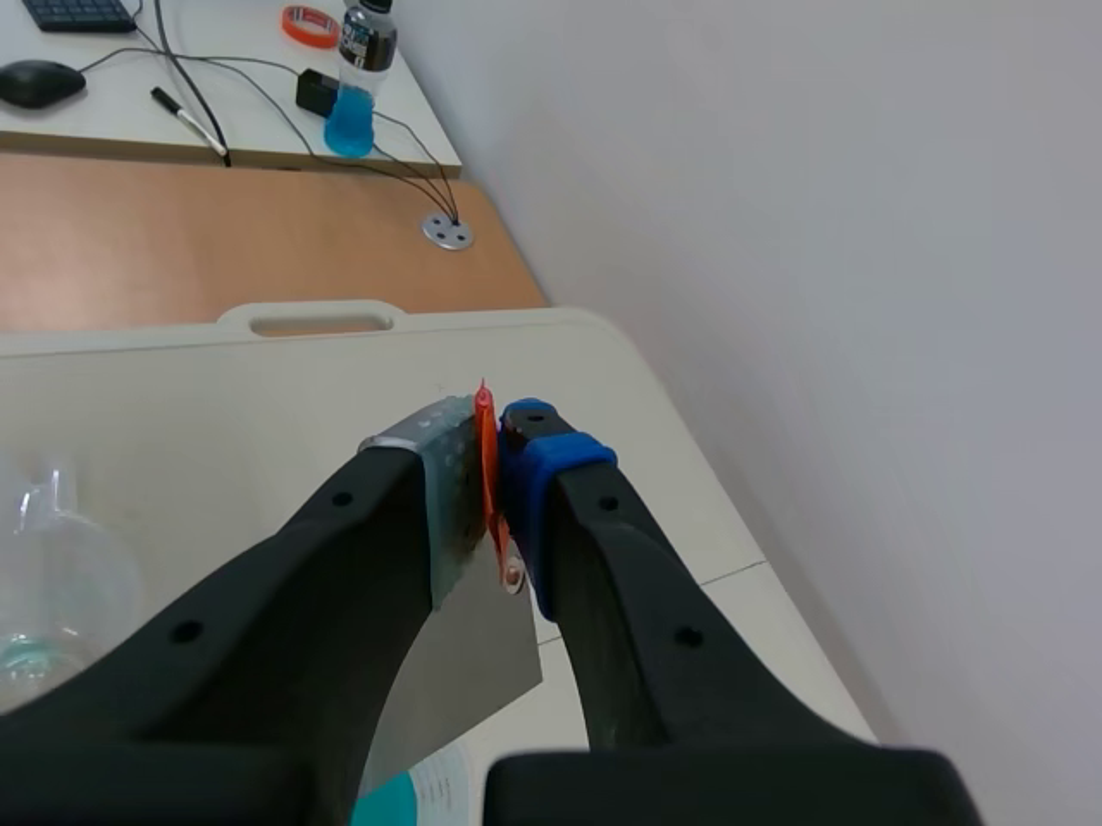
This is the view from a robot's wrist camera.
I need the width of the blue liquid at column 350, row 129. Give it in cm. 5.7 centimetres
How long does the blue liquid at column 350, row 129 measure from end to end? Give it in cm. 9.0 centimetres
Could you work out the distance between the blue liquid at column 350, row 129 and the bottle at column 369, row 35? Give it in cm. 14.5 centimetres
